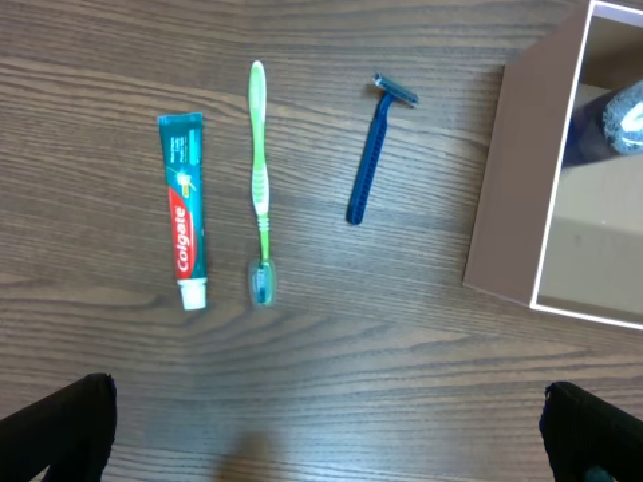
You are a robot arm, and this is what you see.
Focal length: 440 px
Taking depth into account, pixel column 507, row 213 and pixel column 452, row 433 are 19cm apart.
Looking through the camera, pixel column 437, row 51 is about 35cm away.
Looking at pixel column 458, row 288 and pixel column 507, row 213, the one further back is pixel column 458, row 288.
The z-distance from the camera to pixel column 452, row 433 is 36cm.
